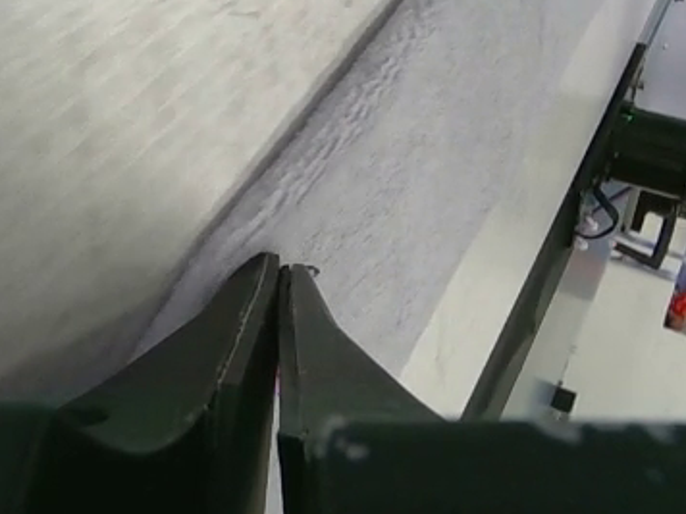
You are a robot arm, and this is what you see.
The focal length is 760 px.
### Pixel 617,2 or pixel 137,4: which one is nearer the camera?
Pixel 137,4

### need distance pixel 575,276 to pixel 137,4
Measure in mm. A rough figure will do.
~698 millimeters

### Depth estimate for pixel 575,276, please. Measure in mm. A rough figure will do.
~747 millimeters

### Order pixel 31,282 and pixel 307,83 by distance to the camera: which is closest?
Pixel 31,282

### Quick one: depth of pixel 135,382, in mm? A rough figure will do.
~86 millimeters

